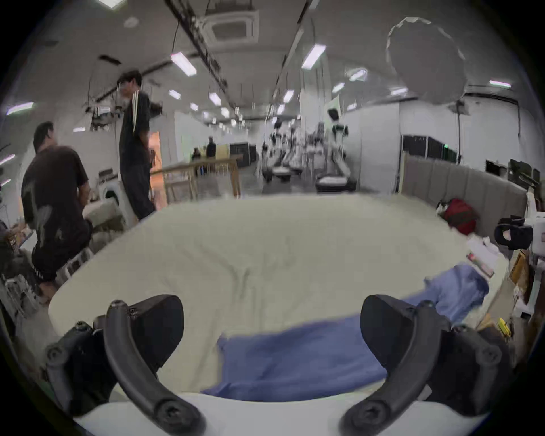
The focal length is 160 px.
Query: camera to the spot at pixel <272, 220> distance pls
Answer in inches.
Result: 29.4
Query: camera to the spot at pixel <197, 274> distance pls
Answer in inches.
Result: 16.2
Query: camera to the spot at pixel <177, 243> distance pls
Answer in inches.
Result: 22.4
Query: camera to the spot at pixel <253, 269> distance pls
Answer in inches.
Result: 17.1
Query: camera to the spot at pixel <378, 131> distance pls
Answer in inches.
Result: 92.2
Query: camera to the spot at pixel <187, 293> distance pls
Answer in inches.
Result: 13.4
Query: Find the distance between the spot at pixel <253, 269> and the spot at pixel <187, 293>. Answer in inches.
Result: 7.5
